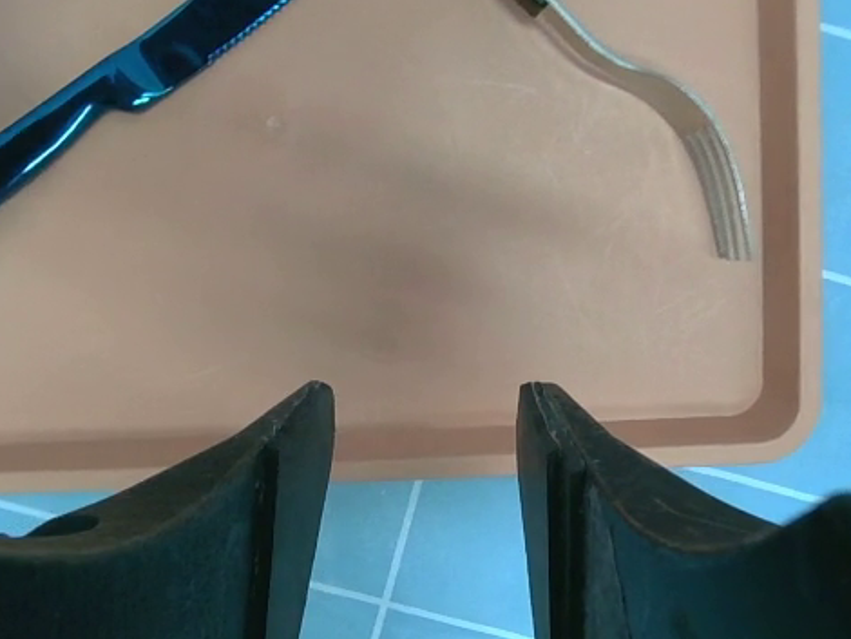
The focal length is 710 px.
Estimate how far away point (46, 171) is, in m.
0.234
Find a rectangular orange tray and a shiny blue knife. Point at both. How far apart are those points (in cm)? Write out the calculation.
Rectangular orange tray: pixel (395, 207), depth ≈ 23.7 cm
Shiny blue knife: pixel (154, 64), depth ≈ 22.8 cm
Offset across the image ≈ 8.9 cm
Depth offset = 23.7 − 22.8 = 0.9 cm
Distance = √(offset across the image² + depth offset²) = √(8.9² + 0.9²) = 8.9 cm
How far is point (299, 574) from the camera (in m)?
0.120
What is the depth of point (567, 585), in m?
0.099
